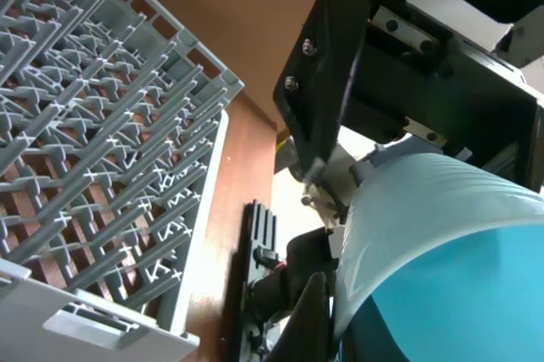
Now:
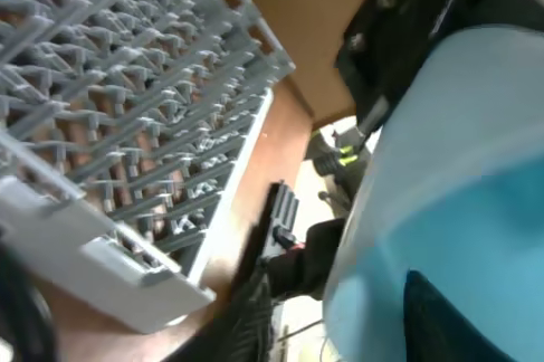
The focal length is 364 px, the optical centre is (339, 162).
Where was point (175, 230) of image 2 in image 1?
[149, 278]
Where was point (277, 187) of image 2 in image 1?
[251, 207]
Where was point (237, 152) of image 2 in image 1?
[200, 184]
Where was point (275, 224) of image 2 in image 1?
[255, 246]
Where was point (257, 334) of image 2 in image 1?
on the gripper
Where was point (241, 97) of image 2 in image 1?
[195, 126]
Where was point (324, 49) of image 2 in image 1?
[271, 60]
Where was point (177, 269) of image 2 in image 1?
[153, 323]
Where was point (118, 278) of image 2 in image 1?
[93, 345]
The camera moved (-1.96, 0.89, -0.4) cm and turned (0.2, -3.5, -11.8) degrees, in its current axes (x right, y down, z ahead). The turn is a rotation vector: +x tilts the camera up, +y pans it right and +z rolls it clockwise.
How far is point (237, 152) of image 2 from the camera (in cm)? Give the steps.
Match in image 1: (200, 184)
Lens distortion: small
Corrected for the turn = (200, 184) rotated by (-0.2, 3.5, 11.8) degrees = (223, 159)
Disparity in x = 223 - 237 = -14 px
Pixels from centre = 223 - 339 = -116 px
Depth = (focal length × move right - pixels from centre × move ahead) / disparity = (364 × (-1.96) - (-116) × (-0.4)) / (-14) = (-713.44 - 46.4) / (-14) = -759.84 / (-14) = 54.3 cm
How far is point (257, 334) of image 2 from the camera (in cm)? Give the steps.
Match in image 1: it moves with the camera, so can't triangulate
Depth by eye ≈ 7.9 cm
